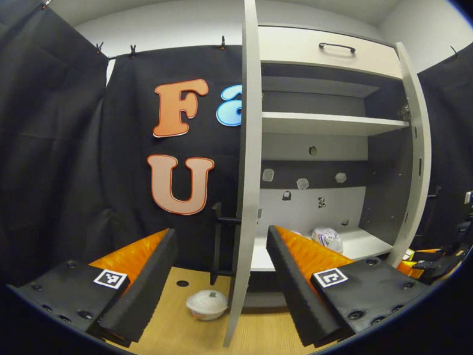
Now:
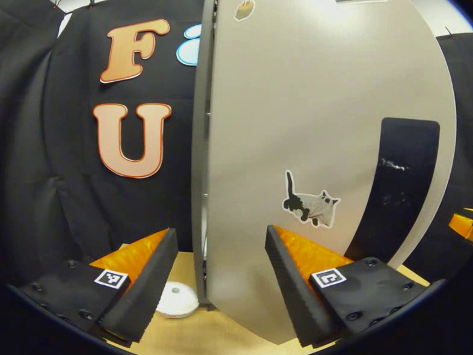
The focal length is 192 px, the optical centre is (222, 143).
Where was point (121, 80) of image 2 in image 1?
[171, 136]
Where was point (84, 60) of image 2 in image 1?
[135, 112]
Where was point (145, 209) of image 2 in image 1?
[188, 240]
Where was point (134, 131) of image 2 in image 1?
[183, 179]
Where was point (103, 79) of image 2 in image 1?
[155, 133]
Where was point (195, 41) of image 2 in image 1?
[231, 102]
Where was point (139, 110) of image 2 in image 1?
[187, 162]
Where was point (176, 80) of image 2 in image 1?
[217, 139]
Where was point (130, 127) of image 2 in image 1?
[179, 176]
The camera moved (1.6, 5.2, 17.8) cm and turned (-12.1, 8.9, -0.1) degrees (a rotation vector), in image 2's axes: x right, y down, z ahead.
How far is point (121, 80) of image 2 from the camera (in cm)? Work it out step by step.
Match in image 1: (171, 136)
Lens distortion: too large to triangulate
Depth ≈ 63.0 cm
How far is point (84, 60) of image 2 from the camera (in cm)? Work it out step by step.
Match in image 1: (135, 112)
Lens distortion: too large to triangulate
Depth ≈ 60.0 cm
